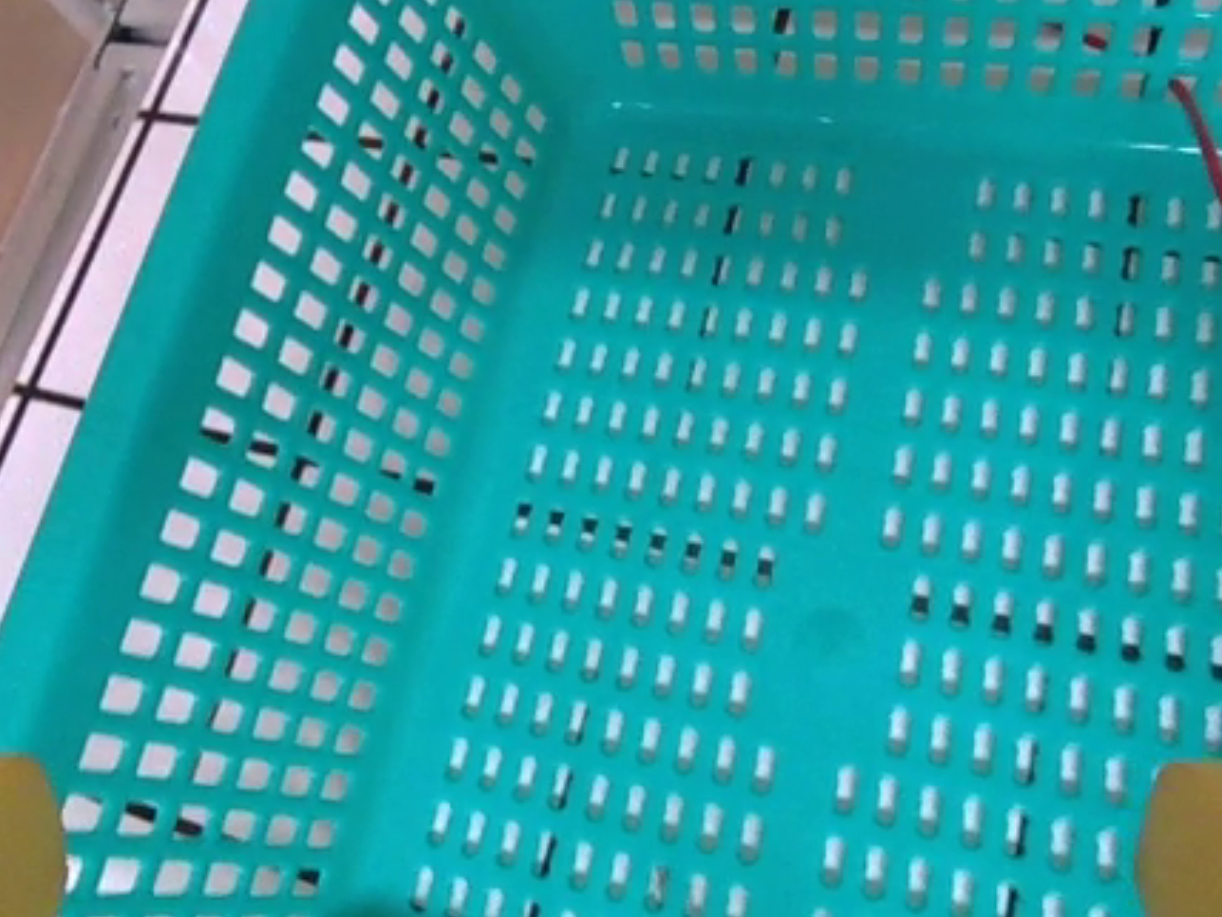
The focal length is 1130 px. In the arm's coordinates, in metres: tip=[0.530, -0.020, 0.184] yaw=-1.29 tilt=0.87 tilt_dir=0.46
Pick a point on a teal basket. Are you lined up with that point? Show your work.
Teal basket: at (659, 542)
Going straight down, the gripper lands at: (754, 846)
Gap right in the picture ≈ -0.020 m
Gap up in the picture ≈ 0.071 m
Picture right, in the arm's axes = (cos(yaw), sin(yaw)) = (cos(-1.29), sin(-1.29)) = (0.277, -0.961)
Picture up, in the arm's axes = (-sin(yaw), cos(yaw)) = (0.961, 0.277)
Move = gap right · picture right + gap up · picture up = -0.020 · (0.277, -0.961) + 0.071 · (0.961, 0.277) = (0.063, 0.039) m
Target = tip + move = (0.530, -0.020) + (0.063, 0.039) = (0.593, 0.019) m
Distance to move = √(0.063² + 0.039²) = 0.074 m
Lined up (within 0.02 m)? 0.074 ≥ 0.02, so no
